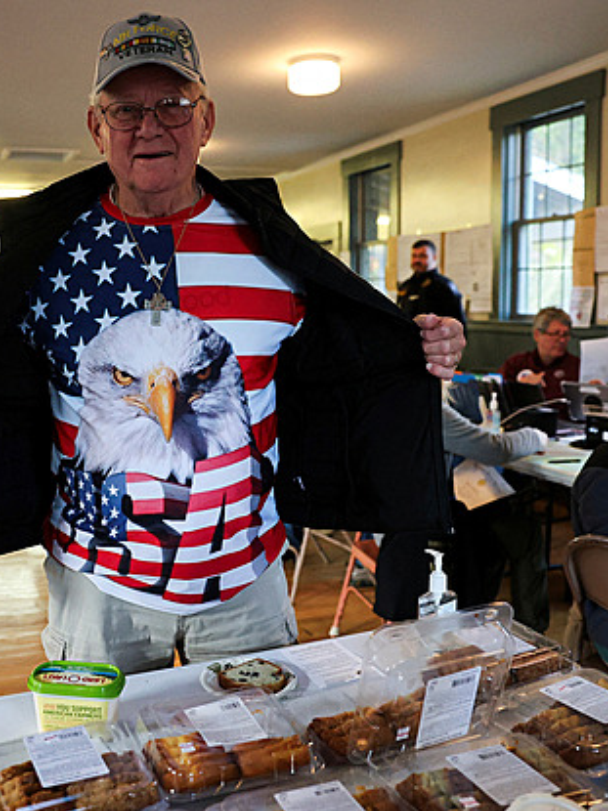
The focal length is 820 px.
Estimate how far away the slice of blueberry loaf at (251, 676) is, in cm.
127.1
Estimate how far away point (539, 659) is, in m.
1.22
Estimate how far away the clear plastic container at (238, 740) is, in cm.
100.9
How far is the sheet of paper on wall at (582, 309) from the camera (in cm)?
638.3
